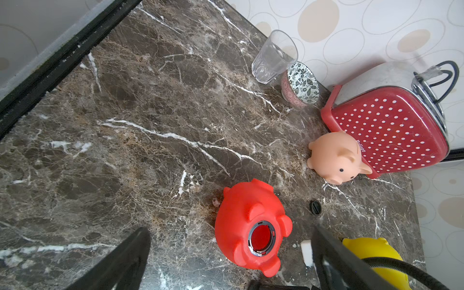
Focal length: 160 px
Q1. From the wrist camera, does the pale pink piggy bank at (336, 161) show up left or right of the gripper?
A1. right

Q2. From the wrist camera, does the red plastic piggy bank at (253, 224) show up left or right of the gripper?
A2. right

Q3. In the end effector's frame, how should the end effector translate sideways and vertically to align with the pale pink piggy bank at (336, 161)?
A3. right 23.7 cm and down 10.7 cm

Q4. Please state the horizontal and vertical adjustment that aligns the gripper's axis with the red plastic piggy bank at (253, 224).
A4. right 3.2 cm and down 9.8 cm

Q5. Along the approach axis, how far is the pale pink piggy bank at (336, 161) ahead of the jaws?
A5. 24.5 cm

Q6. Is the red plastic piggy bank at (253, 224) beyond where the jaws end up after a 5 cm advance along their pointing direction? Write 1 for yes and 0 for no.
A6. 1

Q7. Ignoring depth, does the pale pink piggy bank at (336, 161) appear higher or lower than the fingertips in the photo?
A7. higher

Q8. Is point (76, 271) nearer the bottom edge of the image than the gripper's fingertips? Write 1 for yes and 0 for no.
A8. 1

